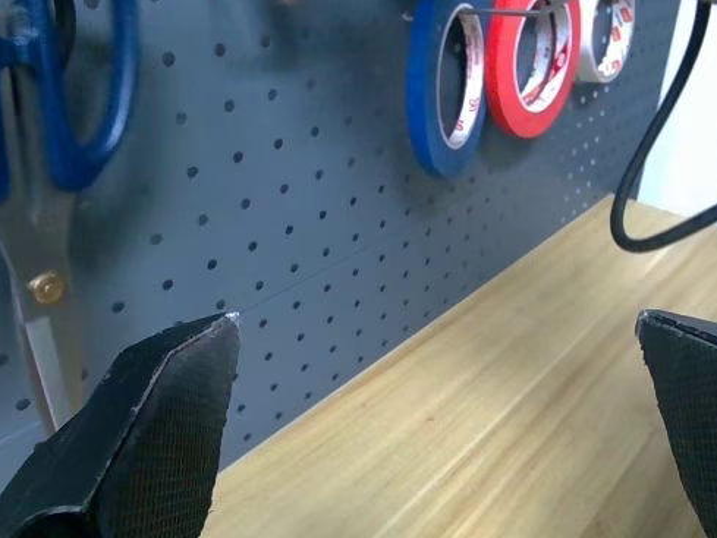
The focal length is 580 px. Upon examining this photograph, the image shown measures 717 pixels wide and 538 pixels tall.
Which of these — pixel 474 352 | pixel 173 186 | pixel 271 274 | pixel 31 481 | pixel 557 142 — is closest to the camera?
pixel 31 481

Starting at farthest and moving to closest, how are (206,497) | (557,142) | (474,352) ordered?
(557,142) → (474,352) → (206,497)

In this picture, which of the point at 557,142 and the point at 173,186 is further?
the point at 557,142

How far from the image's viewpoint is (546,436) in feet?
1.137

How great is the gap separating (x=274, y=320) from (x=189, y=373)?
0.272 meters

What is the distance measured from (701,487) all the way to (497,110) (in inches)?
14.00

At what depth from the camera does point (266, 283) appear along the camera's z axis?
13.15 inches

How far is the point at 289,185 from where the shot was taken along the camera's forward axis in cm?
31.4

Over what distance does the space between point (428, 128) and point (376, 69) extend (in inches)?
1.80

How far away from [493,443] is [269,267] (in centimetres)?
17.0

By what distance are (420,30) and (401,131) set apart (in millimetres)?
60

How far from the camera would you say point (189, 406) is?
80 mm

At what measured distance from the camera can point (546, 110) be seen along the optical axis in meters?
0.449

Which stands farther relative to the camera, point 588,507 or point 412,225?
point 412,225

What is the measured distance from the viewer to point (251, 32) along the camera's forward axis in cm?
26.3

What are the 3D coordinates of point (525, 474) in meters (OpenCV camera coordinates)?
(0.096, 0.118, 0.324)

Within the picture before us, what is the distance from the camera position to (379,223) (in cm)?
38.5

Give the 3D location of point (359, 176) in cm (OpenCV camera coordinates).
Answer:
(0.1, -5.5, 35.0)

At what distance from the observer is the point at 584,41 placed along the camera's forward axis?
464 mm

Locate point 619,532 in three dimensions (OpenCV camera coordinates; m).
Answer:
(0.136, 0.139, 0.291)

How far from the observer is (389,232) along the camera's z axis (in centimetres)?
39.7

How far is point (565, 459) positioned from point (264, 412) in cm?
18.6

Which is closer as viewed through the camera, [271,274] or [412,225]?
[271,274]
